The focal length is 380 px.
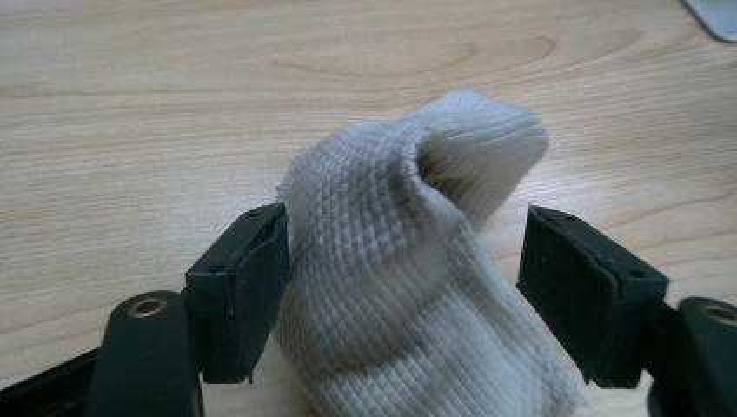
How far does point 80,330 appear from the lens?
12.7 cm

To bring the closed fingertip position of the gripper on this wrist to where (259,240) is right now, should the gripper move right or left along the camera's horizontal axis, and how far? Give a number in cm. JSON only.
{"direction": "left", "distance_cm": 3.2}

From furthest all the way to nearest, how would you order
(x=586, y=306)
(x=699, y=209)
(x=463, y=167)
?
(x=699, y=209), (x=463, y=167), (x=586, y=306)

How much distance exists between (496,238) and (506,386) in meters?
0.070

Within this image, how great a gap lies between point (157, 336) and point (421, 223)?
4.9cm

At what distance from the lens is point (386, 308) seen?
9.3cm

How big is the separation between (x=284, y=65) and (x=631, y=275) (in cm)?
16.0

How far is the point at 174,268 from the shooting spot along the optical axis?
13.7 cm

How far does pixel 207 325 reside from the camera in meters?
0.066

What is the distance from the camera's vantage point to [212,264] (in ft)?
0.221

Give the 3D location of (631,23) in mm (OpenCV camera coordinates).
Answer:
(140, -99, 199)

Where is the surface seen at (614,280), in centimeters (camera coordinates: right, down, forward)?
(4.4, 1.3, 6.8)

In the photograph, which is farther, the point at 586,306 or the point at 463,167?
the point at 463,167

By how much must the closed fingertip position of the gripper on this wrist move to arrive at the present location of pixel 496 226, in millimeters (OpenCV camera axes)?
(41, 0, 37)

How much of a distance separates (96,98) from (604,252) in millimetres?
196

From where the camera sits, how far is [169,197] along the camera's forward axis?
0.484 feet

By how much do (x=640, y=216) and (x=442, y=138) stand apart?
124 mm

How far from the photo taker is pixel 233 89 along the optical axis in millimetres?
168

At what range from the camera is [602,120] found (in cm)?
17.4

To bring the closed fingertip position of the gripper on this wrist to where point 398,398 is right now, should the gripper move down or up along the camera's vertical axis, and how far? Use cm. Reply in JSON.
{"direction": "down", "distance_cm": 4.0}

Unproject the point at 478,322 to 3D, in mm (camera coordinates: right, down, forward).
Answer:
(26, 27, 90)

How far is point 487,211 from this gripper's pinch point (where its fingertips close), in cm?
3.0

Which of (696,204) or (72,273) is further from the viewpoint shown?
(696,204)

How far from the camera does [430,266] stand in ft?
0.268

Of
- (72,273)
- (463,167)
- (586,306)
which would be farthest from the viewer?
(72,273)

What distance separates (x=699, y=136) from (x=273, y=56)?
0.201m

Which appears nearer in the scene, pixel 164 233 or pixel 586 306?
pixel 586 306
